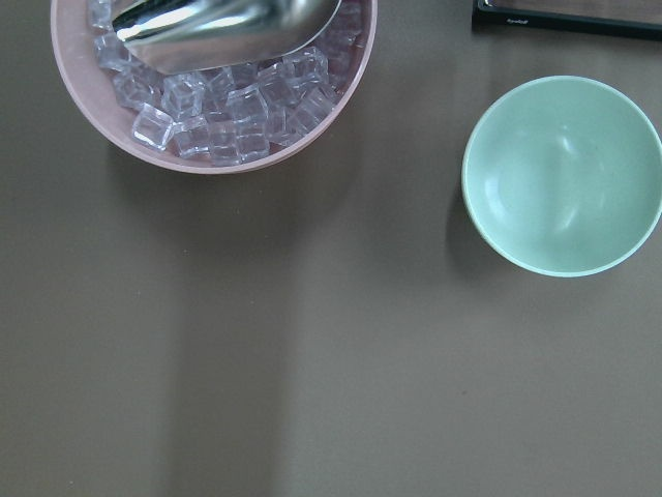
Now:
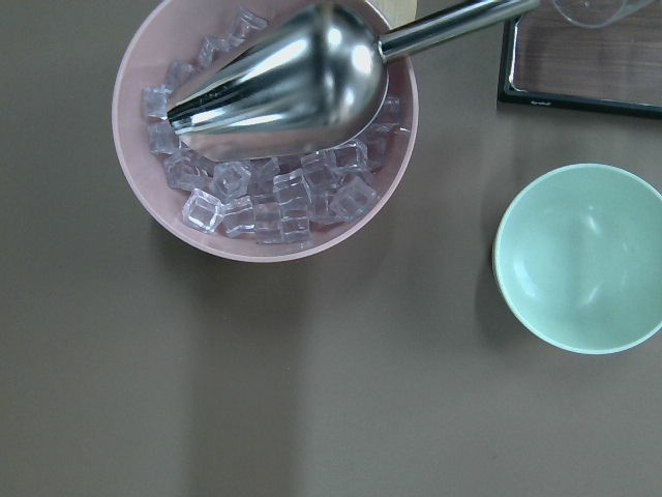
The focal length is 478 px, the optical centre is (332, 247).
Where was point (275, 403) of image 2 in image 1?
[238, 338]
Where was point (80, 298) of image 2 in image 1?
[35, 231]
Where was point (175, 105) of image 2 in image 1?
[120, 12]
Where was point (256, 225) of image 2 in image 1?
[211, 145]
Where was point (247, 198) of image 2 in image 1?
[201, 116]
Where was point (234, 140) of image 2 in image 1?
[182, 48]
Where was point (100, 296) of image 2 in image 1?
[56, 229]
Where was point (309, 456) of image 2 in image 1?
[273, 392]
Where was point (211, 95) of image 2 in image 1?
[157, 1]
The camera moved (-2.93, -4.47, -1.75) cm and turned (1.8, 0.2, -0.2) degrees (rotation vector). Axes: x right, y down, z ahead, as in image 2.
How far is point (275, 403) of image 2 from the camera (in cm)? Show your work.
Match in image 1: (238, 338)
Lens distortion: small
With the camera's turn undone = (238, 338) rotated by (-1.8, -0.2, 0.2) degrees = (235, 353)
Disparity in y = 353 − 403 = -50 px
Pixels from centre = 353 − 247 = 106 px
Depth = (focal length × move down − pixels from centre × move ahead) ÷ disparity = (478 × (-4.47) − 106 × (-1.75)) ÷ (-50) = (-2136.66 − (-185.5)) ÷ (-50) = -1951.16 ÷ (-50) = 39.0 cm
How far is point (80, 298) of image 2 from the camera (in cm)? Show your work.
Match in image 1: (35, 231)
Lens distortion: small
With the camera's turn undone = (35, 231) rotated by (-1.8, -0.2, 0.2) degrees = (33, 245)
Disparity in y = 245 − 298 = -53 px
Pixels from centre = 245 − 247 = -2 px
Depth = (focal length × move down − pixels from centre × move ahead) ÷ disparity = (478 × (-4.47) − (-2) × (-1.75)) ÷ (-53) = (-2136.66 − 3.5) ÷ (-53) = -2140.16 ÷ (-53) = 40.4 cm
